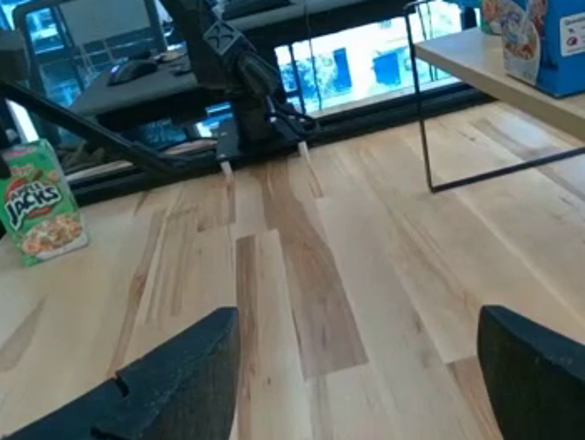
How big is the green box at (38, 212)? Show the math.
True size ~ 12.5 cm
Edge pixels: (9, 149), (57, 254)
Size in pixels = sqrt((57 - 9)**2 + (254 - 149)**2) = 115 px
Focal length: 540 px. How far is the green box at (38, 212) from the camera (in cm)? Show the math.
Distance from the camera = focal length * true size / size in pixels = 540 * 12.5 / 115 = 58.7 cm
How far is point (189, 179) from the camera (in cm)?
74.6
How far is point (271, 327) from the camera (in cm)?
40.9
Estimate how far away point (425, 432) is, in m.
0.294
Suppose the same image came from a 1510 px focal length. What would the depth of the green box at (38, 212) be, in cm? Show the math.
Distance from the camera = focal length * true size / size in pixels = 1510 * 12.5 / 115 = 164.1 cm
